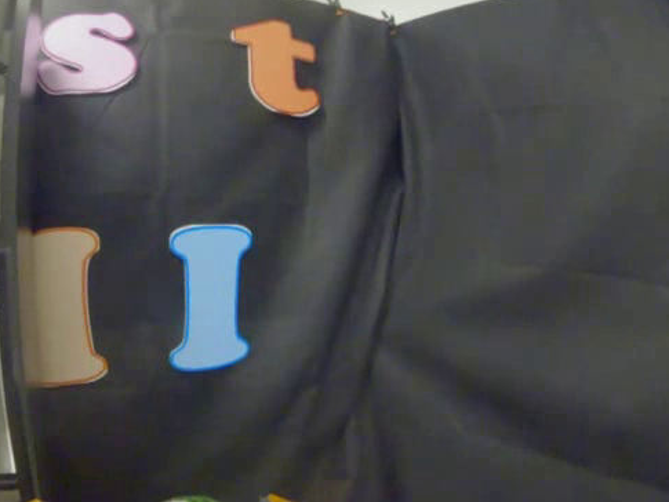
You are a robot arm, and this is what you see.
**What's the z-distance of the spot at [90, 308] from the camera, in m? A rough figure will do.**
0.61

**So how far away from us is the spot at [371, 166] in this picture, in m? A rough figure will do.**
0.88

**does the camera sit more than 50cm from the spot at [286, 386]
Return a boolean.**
true

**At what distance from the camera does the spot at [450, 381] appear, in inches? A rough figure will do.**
32

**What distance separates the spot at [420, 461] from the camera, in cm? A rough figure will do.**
82

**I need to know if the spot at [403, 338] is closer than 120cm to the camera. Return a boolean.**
true

